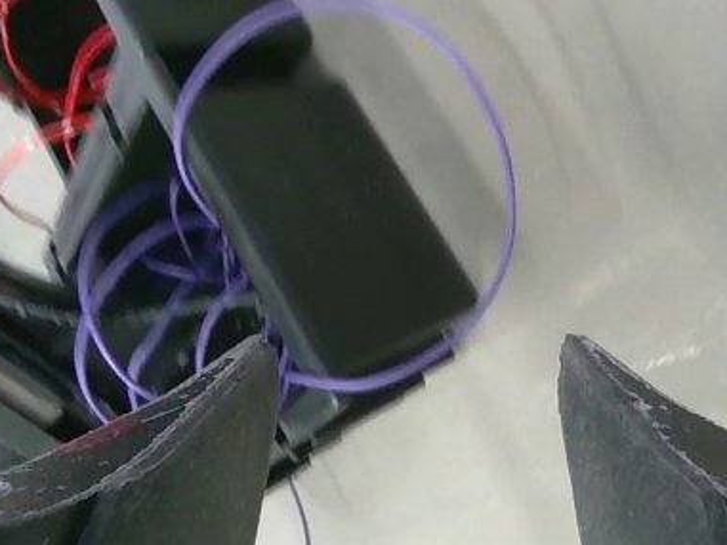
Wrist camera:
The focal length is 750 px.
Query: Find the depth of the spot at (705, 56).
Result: roughly 18.3 cm
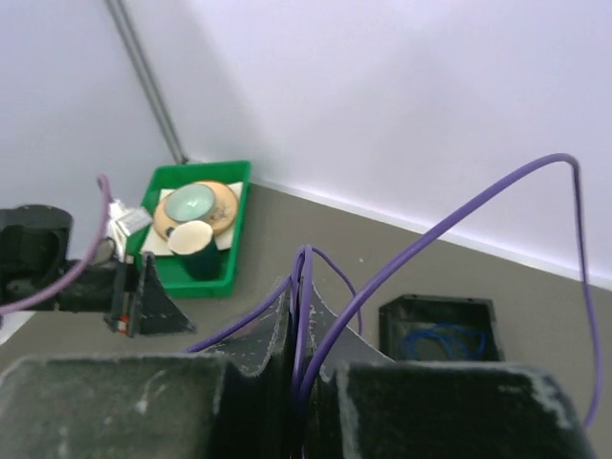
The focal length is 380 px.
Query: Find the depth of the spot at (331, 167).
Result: roughly 85.5 cm
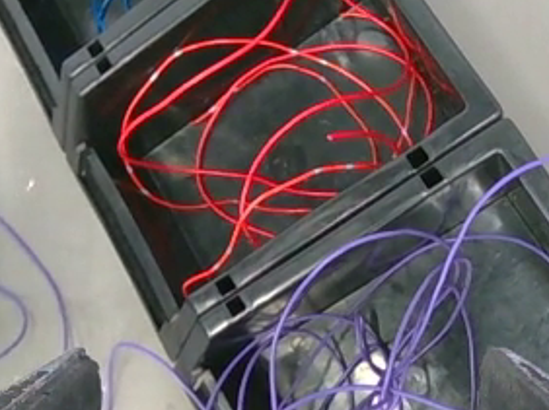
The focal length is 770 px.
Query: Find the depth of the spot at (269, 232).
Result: roughly 37.7 cm
